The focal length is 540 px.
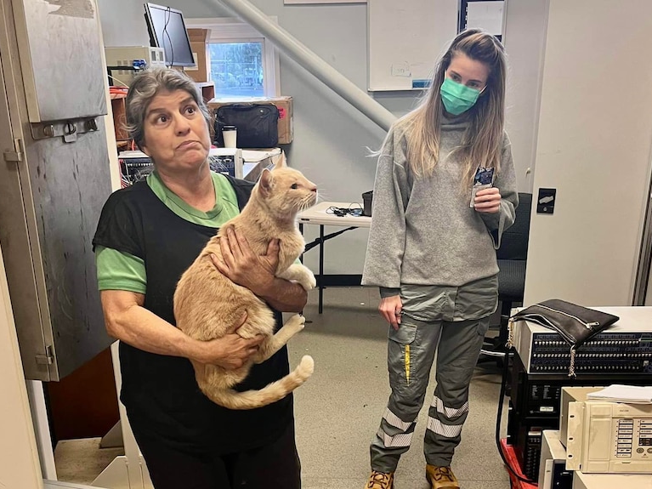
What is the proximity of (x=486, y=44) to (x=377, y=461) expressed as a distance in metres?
1.46

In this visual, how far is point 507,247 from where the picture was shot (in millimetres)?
3125

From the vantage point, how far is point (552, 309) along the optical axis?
201 centimetres

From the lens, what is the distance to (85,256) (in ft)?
3.65

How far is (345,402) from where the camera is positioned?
8.70 feet

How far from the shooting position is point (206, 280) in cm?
90

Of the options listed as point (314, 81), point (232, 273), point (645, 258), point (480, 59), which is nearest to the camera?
point (232, 273)

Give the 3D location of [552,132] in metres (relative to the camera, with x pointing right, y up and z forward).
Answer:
(0.93, 0.46, 2.21)

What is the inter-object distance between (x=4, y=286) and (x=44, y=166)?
24 cm

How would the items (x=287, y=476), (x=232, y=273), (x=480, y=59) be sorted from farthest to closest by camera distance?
(x=480, y=59) → (x=287, y=476) → (x=232, y=273)

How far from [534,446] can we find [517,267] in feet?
3.71

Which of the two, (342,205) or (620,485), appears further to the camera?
(342,205)

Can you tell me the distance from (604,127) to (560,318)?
82cm

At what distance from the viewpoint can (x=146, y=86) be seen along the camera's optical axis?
0.85 m

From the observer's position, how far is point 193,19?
3.75m

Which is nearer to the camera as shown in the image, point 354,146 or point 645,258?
point 645,258

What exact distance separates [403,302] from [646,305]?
48.6 inches

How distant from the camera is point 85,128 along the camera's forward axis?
108 centimetres

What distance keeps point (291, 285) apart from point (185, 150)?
0.99 ft

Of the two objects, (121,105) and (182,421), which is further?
(121,105)

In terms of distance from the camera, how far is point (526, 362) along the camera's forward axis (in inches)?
77.2

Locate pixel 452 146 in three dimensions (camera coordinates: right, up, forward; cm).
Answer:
(39, 30, 167)

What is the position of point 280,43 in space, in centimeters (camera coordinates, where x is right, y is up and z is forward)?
(-21, 94, 250)
